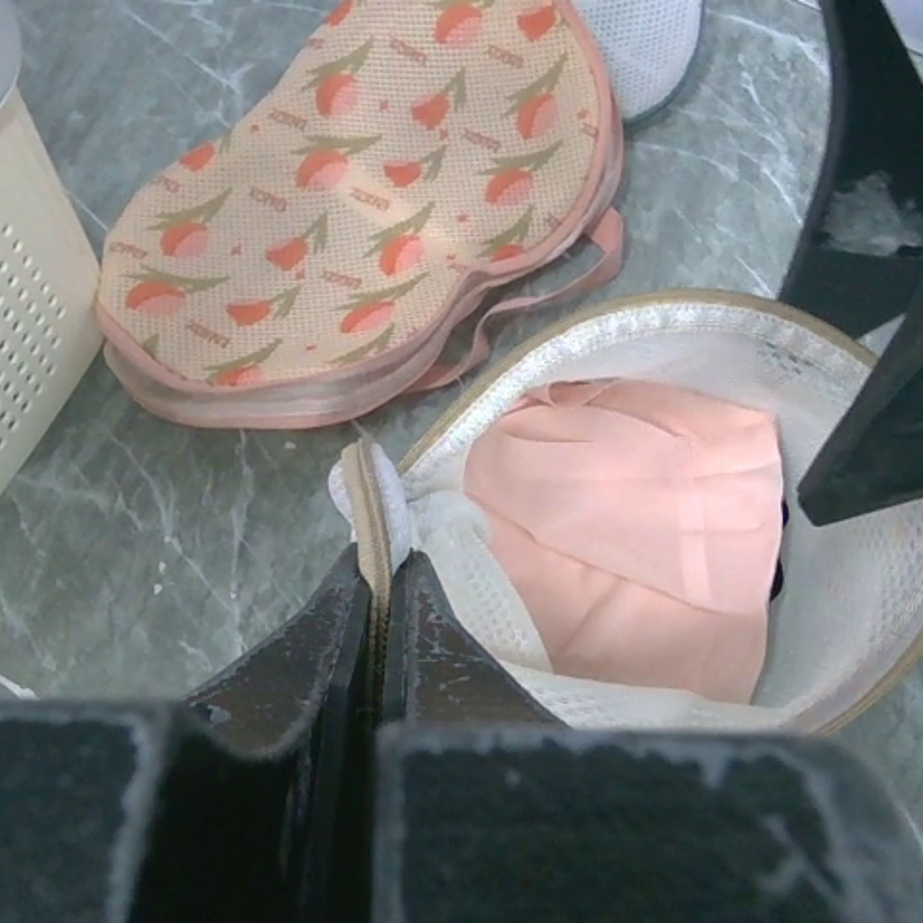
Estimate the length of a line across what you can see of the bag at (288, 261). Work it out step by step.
Physical size ≈ 31.1 cm
Edges: (117, 374), (599, 59)
Size in the image = √((599 − 117)² + (374 − 59)²) = 576 px
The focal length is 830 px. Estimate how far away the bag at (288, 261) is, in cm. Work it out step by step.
Distance from the camera = focal length × physical size ÷ size in the image = 830 × 31.1 ÷ 576 = 44.8 cm
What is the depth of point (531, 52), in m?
0.467
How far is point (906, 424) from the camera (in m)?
0.202
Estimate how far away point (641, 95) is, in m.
0.491
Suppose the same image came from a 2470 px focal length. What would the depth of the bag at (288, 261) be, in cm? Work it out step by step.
Distance from the camera = focal length × physical size ÷ size in the image = 2470 × 31.1 ÷ 576 = 133.4 cm
